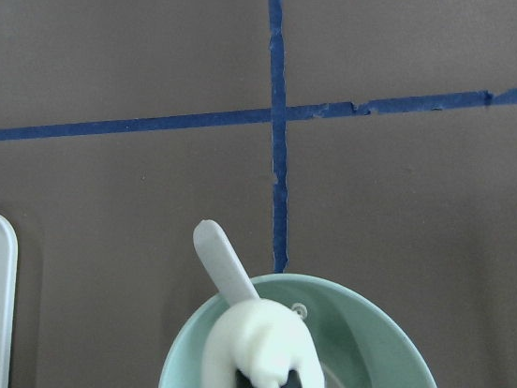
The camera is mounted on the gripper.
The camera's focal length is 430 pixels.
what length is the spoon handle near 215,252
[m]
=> 0.043 metres.
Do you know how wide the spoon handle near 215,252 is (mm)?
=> 17 millimetres.
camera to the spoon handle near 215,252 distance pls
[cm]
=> 21.7 centimetres.
